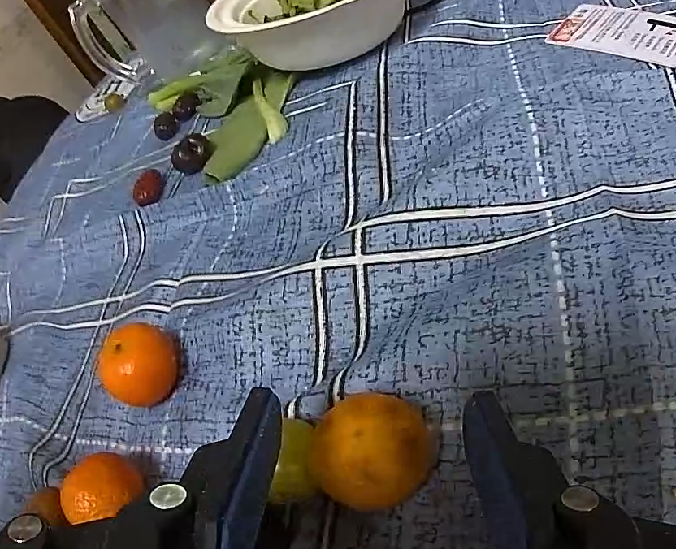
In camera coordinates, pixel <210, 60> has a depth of 40.3cm.
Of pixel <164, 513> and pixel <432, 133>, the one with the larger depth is pixel <432, 133>.
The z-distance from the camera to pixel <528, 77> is 22.2cm.
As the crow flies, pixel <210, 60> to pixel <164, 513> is 41.0cm.
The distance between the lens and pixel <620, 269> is 14.1cm.
